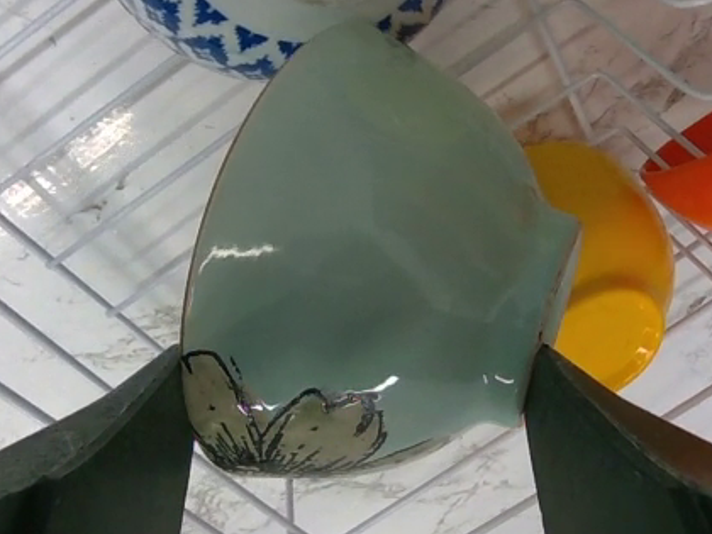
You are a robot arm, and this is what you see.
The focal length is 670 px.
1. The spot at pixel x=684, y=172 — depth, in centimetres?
20.0 centimetres
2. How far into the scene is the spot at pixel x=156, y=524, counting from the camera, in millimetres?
112 millimetres
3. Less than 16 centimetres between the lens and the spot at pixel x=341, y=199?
yes
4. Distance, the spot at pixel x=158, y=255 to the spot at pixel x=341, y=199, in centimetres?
16.0 centimetres
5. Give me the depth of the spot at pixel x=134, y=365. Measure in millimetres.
291 millimetres
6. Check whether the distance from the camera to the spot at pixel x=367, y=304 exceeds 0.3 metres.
no
